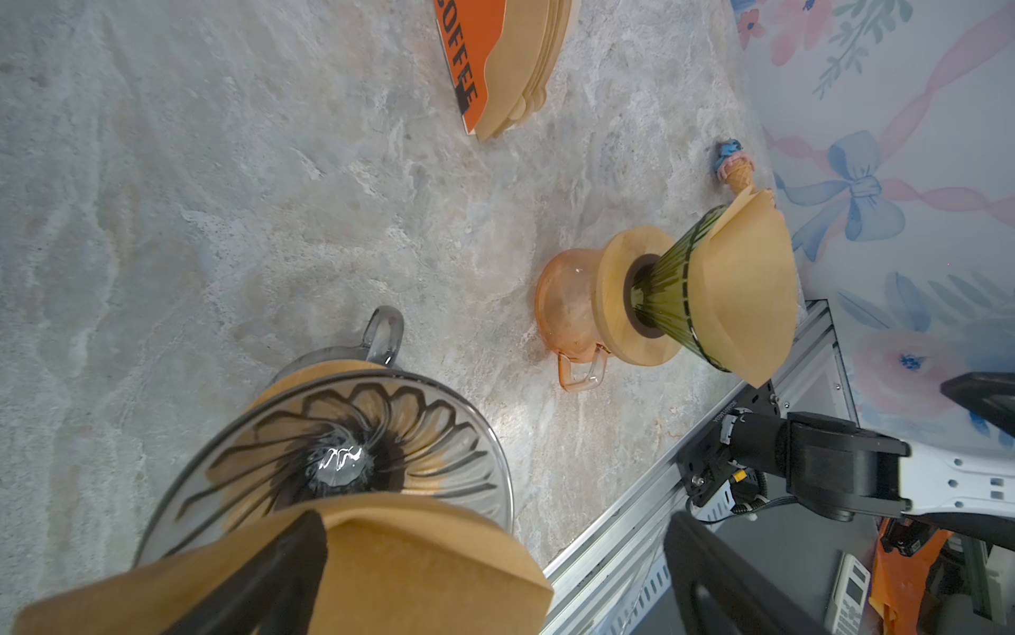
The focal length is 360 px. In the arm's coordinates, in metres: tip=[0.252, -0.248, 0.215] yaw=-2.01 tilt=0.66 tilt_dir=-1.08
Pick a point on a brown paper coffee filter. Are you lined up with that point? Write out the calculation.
Brown paper coffee filter: pixel (741, 276)
Spot straight below the gripper: (386, 407)
Error right in the picture ≈ 0.205 m
Error up in the picture ≈ 0.088 m
Picture right, in the arm's axes = (cos(yaw), sin(yaw)) = (cos(-2.01), sin(-2.01)) = (-0.425, -0.905)
Picture up, in the arm's axes = (-sin(yaw), cos(yaw)) = (0.905, -0.425)
Move = error right × picture right + error up × picture up = 0.205 × (-0.425, -0.905) + 0.088 × (0.905, -0.425) = (-0.007, -0.223) m
New position = tip + move = (0.252, -0.248) + (-0.007, -0.223) = (0.245, -0.471) m
Distance to move = √((-0.007)² + (-0.223)²) = 0.223 m
Lined up (within 0.02 m)? 0.223 ≥ 0.02, so no
